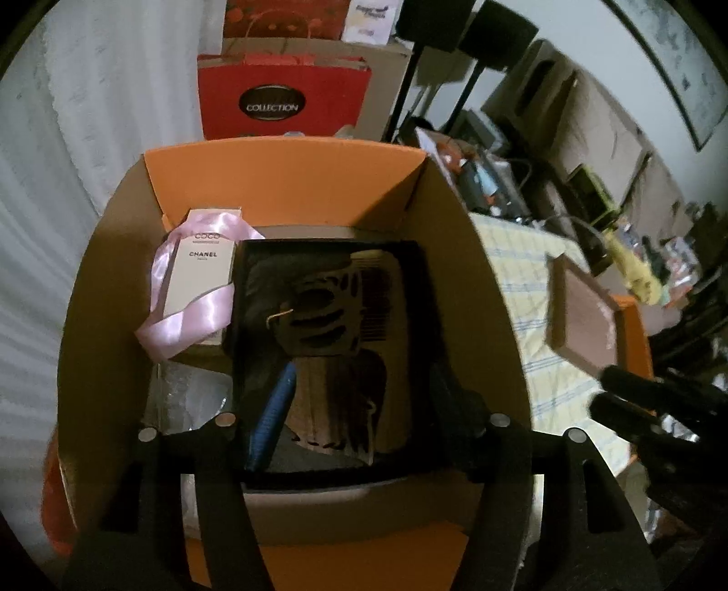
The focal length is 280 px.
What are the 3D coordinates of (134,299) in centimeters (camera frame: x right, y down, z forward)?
(-17.1, 0.5, 16.1)

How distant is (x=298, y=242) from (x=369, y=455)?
0.167 m

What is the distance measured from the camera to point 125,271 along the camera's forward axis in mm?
149

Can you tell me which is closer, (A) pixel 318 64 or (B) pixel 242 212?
(B) pixel 242 212

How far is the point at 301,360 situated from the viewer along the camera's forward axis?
0.185 m

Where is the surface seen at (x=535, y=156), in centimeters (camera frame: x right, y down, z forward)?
(51.8, -40.8, 64.8)

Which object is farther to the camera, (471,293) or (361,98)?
(361,98)

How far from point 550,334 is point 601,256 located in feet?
1.207

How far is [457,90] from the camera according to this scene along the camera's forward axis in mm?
799

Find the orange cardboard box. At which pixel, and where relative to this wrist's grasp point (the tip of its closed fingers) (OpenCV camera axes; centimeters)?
[291,177], offset (-5.5, -12.5, 7.4)

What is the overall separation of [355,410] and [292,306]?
8.6 cm

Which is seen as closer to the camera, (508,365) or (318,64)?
(508,365)

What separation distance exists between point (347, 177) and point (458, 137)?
0.975 metres

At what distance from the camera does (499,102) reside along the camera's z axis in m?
0.798

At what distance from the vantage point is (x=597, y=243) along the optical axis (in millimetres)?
459

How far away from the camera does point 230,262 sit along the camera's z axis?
0.629ft

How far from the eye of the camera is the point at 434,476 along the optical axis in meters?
0.180

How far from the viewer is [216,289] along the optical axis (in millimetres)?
176
